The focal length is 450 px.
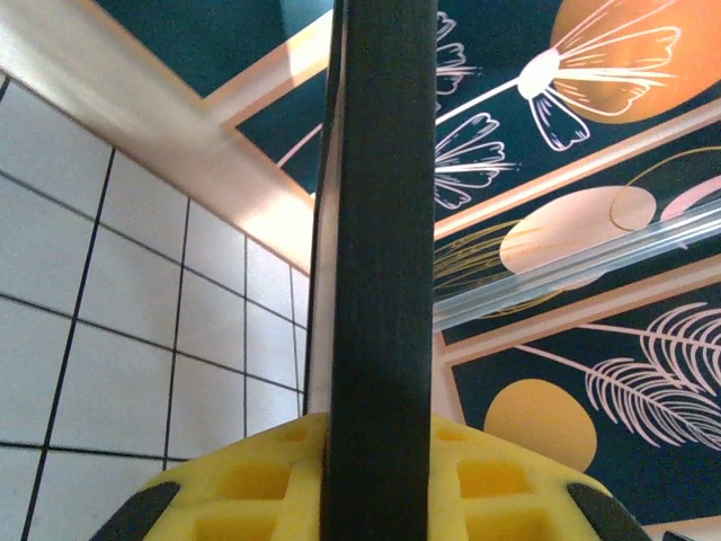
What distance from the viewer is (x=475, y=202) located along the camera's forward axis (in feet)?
2.087

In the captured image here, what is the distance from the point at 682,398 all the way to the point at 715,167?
13.67 inches

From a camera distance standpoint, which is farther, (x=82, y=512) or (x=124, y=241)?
(x=124, y=241)

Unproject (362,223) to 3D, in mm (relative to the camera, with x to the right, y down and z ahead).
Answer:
(1, -7, 65)

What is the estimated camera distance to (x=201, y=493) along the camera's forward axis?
0.203ft

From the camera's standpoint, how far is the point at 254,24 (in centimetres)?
38.3

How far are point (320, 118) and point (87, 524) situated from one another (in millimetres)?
409

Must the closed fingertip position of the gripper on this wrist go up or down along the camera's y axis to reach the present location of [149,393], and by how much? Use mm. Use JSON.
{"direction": "down", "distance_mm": 73}

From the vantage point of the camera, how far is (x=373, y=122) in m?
0.067

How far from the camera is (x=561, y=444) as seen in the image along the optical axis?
731 millimetres

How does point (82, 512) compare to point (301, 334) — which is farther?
point (301, 334)

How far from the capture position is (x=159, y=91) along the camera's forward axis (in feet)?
1.383

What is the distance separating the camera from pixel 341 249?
2.52 inches

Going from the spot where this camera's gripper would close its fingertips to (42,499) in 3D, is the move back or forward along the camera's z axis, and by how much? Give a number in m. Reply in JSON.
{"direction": "forward", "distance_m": 0.200}

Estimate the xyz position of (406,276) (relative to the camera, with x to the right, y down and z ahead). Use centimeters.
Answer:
(0.7, 0.1, 6.5)

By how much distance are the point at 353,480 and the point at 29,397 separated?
1.124 feet

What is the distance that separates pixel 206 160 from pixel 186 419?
27.7 centimetres

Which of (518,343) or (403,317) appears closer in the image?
(403,317)

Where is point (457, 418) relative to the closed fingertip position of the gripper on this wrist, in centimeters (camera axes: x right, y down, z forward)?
(18.4, 23.6, 73.2)

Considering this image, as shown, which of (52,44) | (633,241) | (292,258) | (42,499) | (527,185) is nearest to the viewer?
(42,499)

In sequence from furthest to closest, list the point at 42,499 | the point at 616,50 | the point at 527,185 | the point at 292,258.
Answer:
the point at 292,258 > the point at 527,185 > the point at 616,50 > the point at 42,499

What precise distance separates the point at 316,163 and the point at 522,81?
244 millimetres

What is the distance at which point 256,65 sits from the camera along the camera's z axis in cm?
41.5

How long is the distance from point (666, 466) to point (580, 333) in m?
0.230

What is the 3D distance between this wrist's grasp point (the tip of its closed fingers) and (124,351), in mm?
359

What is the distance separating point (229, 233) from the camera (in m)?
0.584

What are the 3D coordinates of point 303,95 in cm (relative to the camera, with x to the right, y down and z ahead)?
(-5.5, -17.9, 44.9)
